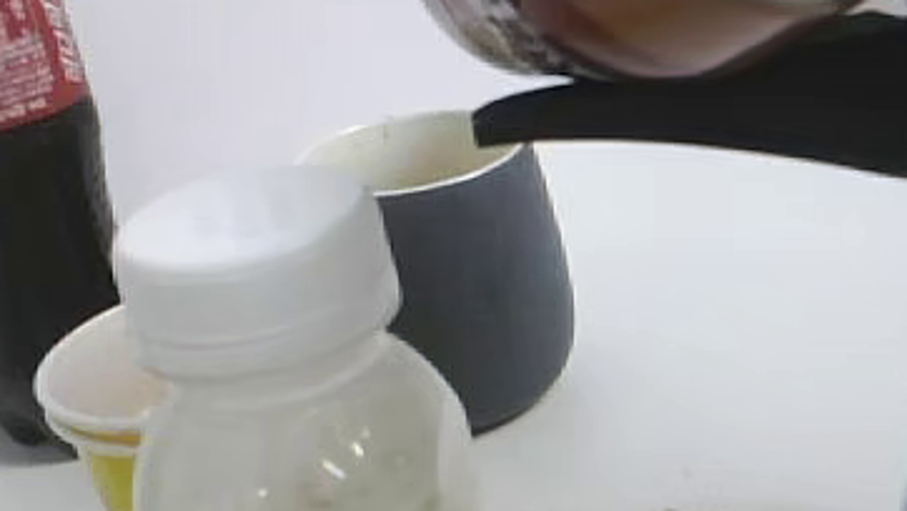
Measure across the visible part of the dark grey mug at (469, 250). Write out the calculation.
Actual size ≈ 11.2 cm
Opposite edges: (400, 118), (544, 393)
Size in the image = √((544 - 400)² + (393 - 118)²) = 310 px
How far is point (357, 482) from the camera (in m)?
0.185
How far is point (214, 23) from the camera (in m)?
0.525
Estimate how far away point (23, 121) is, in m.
0.386
